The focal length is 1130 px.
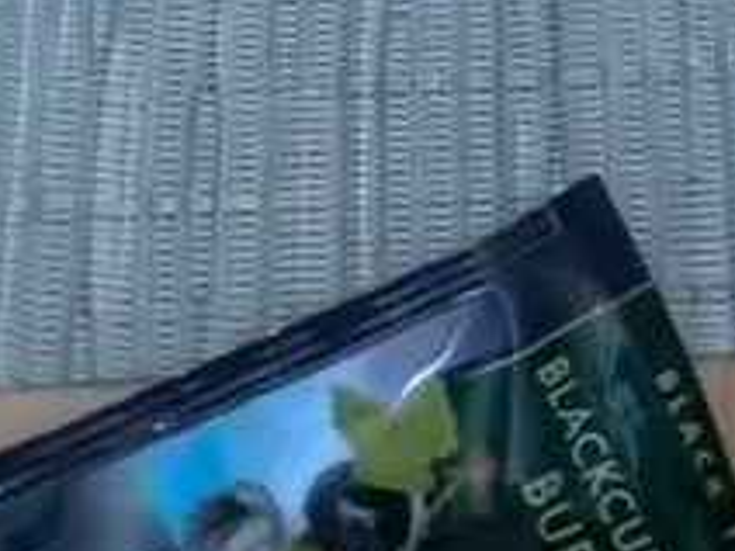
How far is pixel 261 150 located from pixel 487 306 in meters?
0.03

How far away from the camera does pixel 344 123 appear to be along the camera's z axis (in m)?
0.11

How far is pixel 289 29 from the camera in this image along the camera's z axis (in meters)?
0.11

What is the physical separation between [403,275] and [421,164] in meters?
0.01

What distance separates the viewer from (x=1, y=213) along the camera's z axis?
0.381ft

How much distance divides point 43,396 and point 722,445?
62 mm

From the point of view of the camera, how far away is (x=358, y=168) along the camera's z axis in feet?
0.36

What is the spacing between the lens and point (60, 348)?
112mm

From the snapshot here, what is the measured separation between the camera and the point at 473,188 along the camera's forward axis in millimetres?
107

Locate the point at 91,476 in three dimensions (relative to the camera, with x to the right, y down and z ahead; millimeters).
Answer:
(-24, 18, 109)

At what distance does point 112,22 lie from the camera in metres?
0.12

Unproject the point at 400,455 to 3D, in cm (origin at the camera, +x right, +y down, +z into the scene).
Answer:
(0.3, 1.6, 10.4)

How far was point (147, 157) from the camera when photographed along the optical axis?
4.50 inches

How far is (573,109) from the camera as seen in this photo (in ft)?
0.35

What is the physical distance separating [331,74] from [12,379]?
4.0 centimetres

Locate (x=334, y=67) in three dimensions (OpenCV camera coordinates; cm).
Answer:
(-0.2, -1.9, 11.2)

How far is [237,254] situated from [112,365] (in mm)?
15
